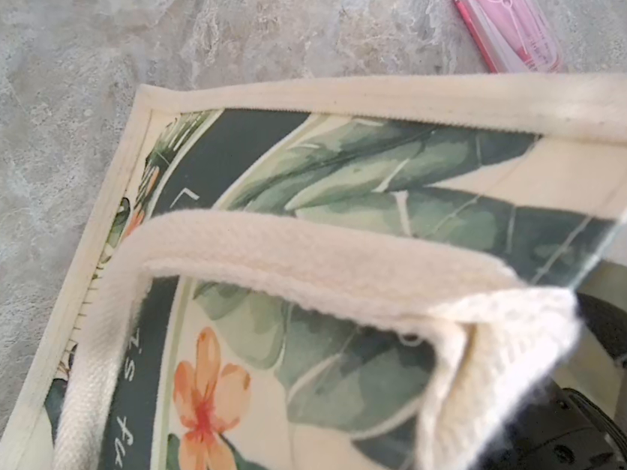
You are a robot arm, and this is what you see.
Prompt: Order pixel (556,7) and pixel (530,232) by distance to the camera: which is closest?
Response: Comparing how far pixel (556,7) and pixel (530,232) are from the camera, the nearer is pixel (530,232).

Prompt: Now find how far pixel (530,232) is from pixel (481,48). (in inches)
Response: In the real scene, pixel (481,48) and pixel (530,232) are separated by 13.6 inches, point to point.

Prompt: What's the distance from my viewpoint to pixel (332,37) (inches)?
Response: The range from the camera to pixel (332,37) is 14.8 inches.

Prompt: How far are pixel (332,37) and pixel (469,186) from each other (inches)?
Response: The 3D distance between pixel (332,37) and pixel (469,186) comes to 12.0 inches.

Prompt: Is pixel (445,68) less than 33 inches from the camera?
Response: Yes.

